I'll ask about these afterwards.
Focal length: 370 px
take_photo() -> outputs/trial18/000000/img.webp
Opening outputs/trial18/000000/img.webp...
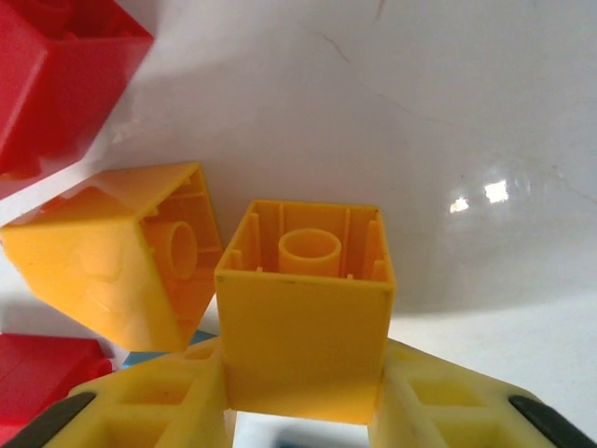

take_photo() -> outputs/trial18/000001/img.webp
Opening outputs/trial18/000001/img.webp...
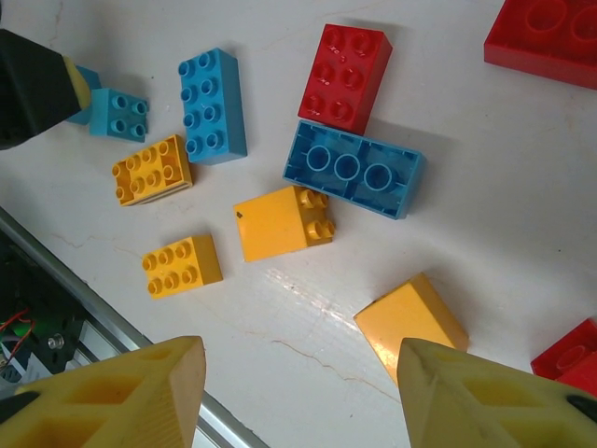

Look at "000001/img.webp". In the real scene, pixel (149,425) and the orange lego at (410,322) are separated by 119 millimetres, point to point.
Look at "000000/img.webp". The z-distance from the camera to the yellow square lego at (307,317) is 71 millimetres.
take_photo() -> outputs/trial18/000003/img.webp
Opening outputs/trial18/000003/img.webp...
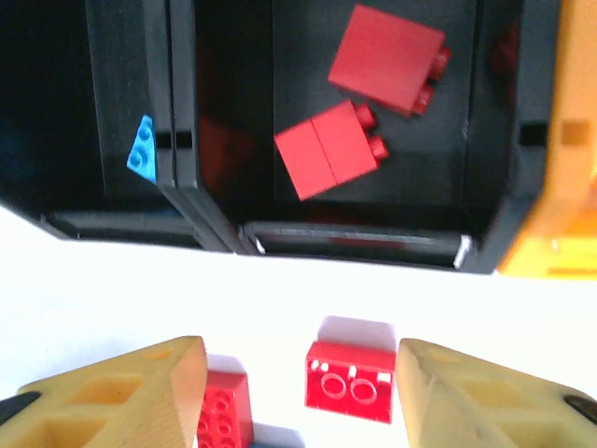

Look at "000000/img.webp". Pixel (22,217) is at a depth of 69 millimetres.
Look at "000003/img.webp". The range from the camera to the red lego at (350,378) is 193 millimetres.
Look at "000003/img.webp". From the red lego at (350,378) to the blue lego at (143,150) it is 168 millimetres.
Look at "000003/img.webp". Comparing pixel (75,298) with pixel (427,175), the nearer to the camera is pixel (427,175).
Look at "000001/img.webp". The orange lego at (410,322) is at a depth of 155 millimetres.
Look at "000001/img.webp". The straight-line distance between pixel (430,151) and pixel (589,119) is 63 millimetres.
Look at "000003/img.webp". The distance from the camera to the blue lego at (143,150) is 205 millimetres.
